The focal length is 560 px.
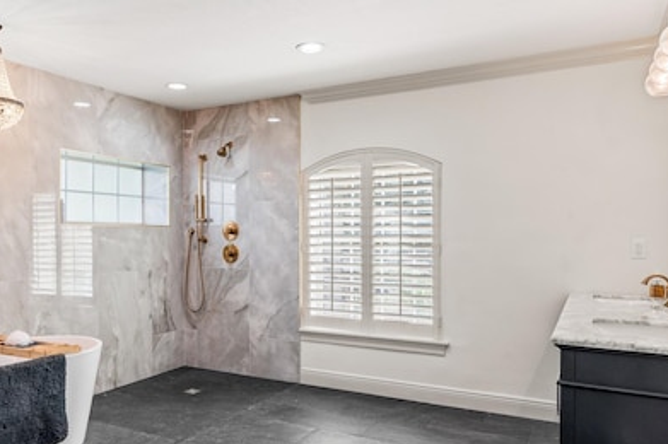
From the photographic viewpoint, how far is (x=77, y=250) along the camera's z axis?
4385 millimetres

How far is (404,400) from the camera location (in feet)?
14.7

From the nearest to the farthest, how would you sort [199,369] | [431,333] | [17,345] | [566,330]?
[566,330]
[17,345]
[431,333]
[199,369]

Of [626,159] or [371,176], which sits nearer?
[626,159]

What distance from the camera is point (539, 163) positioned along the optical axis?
4.15 metres

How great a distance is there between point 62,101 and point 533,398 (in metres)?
4.20

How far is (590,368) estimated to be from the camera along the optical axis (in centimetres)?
215

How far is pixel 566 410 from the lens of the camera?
219 centimetres

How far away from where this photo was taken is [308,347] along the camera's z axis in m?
4.94

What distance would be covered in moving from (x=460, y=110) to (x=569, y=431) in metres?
2.74

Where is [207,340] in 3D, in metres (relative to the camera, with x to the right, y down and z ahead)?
(-1.26, 1.18, 5.43)

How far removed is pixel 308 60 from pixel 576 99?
1.86 metres

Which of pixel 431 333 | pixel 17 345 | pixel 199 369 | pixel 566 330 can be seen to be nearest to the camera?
pixel 566 330

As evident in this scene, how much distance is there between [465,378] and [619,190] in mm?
1698

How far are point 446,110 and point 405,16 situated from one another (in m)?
1.26

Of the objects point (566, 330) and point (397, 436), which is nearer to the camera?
point (566, 330)

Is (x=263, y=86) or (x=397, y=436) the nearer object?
(x=397, y=436)

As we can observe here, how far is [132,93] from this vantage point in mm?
4864

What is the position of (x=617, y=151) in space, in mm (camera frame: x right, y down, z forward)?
(1865, -464, 3944)

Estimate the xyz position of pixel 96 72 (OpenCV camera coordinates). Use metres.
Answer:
(-1.82, -1.14, 4.20)

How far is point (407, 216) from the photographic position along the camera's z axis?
452cm

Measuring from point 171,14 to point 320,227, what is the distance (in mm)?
2287

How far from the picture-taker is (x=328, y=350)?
4.85m
